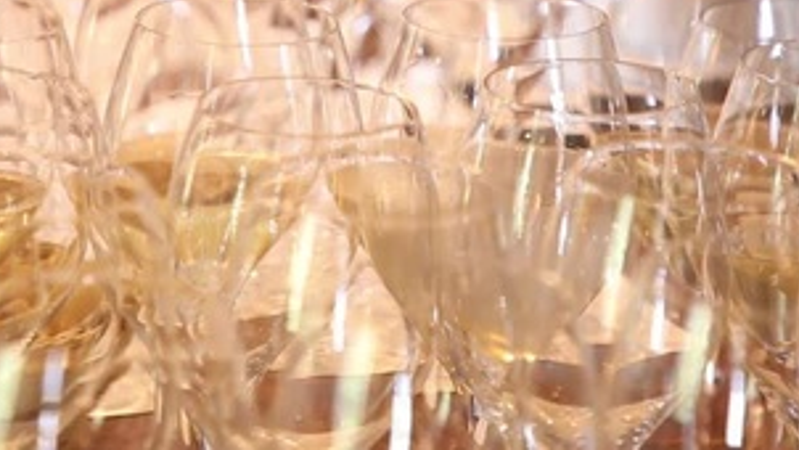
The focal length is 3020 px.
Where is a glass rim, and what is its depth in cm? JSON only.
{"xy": [316, 86], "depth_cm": 77.9}
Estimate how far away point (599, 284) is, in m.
0.69
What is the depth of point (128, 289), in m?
0.69
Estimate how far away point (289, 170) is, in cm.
72.1
